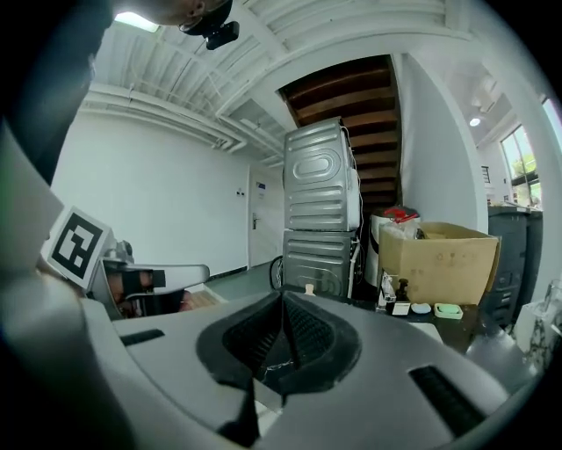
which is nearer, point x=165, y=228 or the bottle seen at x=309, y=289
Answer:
the bottle seen at x=309, y=289
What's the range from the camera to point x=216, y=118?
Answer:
57.0 in
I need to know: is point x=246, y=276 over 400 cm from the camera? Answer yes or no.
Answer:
no
